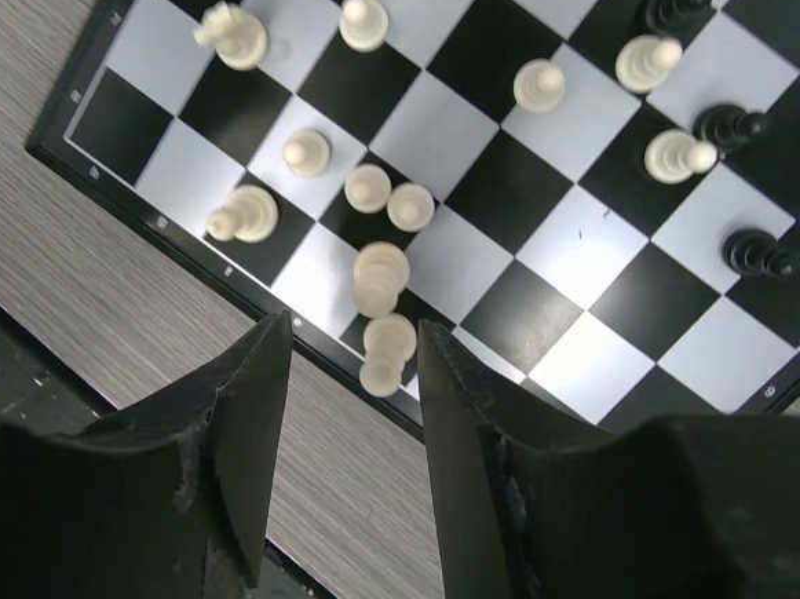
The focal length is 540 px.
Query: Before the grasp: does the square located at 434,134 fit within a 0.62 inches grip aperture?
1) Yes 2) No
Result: 2
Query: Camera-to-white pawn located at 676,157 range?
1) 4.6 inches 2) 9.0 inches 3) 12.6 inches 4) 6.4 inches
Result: 4
